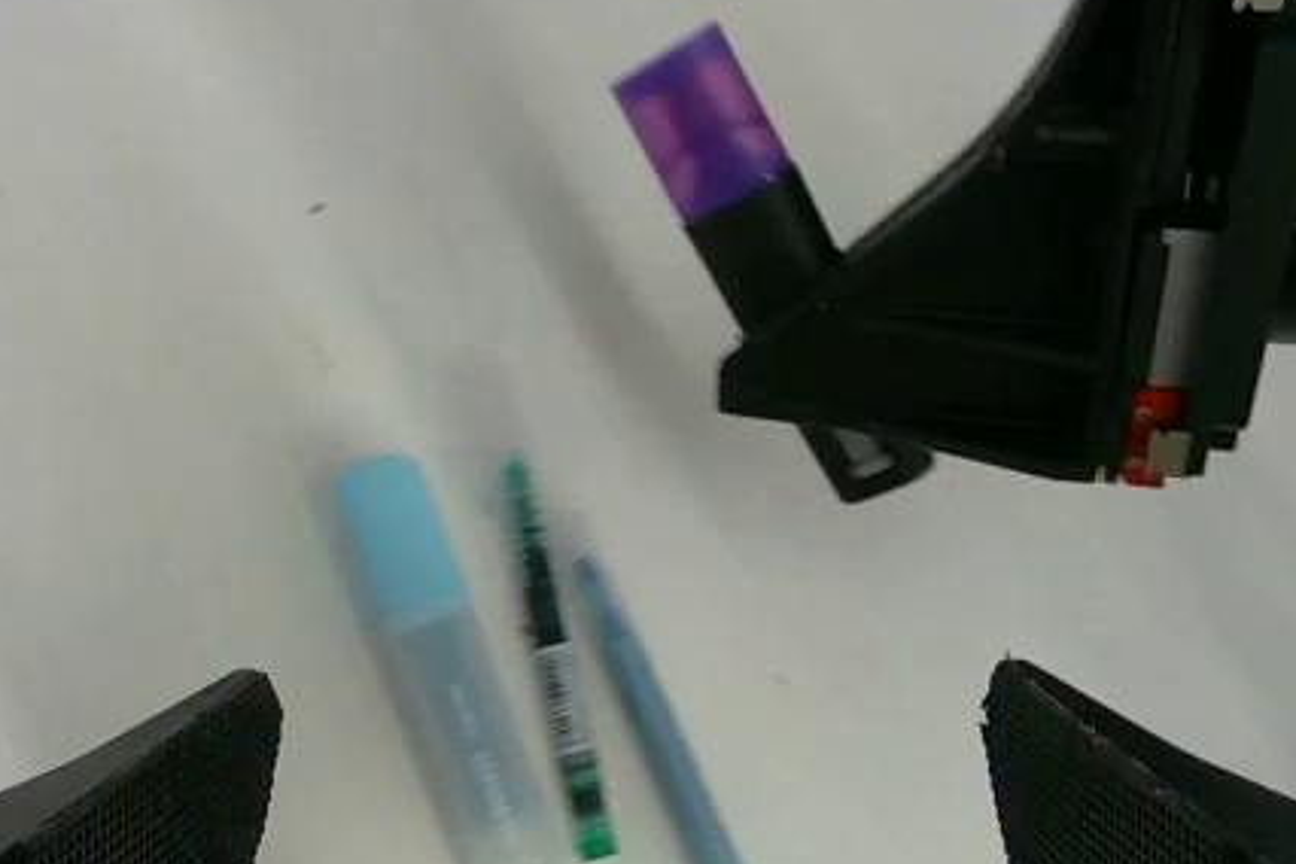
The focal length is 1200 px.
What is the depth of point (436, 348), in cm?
35.0
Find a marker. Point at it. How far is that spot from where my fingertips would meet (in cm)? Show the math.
Where the fingertips would meet: at (624, 693), depth ~ 14.9 cm
Marker: at (576, 765), depth ~ 32.2 cm
Ahead = object depth - fingertip depth = 32.2 - 14.9 = 17.3 cm
Right of the fingertips ~ -1.5 cm
Down from the fingertips ~ 4.1 cm
Distance = sqrt(ahead**2 + right**2 + down**2) = sqrt(17.3**2 + (-1.5)**2 + 4.1**2) = 17.8 cm
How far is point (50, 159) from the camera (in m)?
0.320
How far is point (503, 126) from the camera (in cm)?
38.4
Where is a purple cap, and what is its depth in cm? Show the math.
Position in the image: (713, 144)
Edge pixels: (663, 55), (738, 195)
Apparent span = sqrt((738 - 663)**2 + (195 - 55)**2) = 159 px
True span ~ 3.2 cm
Depth = focal length * true span / apparent span = 1200 * 3.2 / 159 = 24.2 cm
